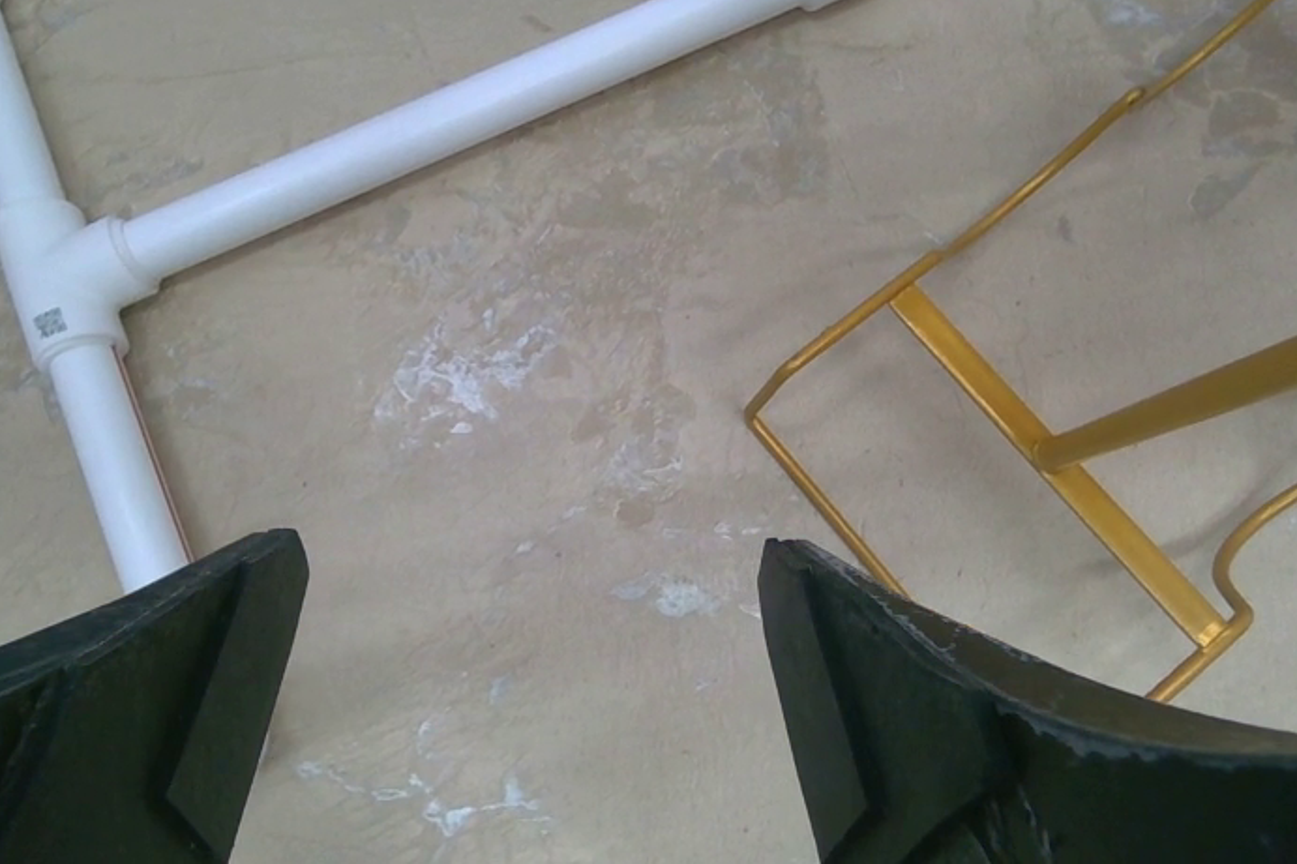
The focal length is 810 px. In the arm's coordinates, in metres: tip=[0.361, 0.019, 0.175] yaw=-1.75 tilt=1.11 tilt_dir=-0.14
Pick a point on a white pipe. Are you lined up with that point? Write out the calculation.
White pipe: pixel (456, 128)
Where the gripper would land, going straight down: (578, 596)
Gap right in the picture ≈ -0.047 m
Gap up in the picture ≈ 0.183 m
Picture right, in the arm's axes = (cos(yaw), sin(yaw)) = (cos(-1.75), sin(-1.75)) = (-0.178, -0.984)
Picture up, in the arm's axes = (-sin(yaw), cos(yaw)) = (0.984, -0.178)
Move = gap right × picture right + gap up × picture up = -0.047 × (-0.178, -0.984) + 0.183 × (0.984, -0.178) = (0.188, 0.014) m
Target = tip + move = (0.361, 0.019) + (0.188, 0.014) = (0.549, 0.033) m
Distance to move = √(0.188² + 0.014²) = 0.189 m
Lined up (within 0.02 m)? 0.189 ≥ 0.02, so no
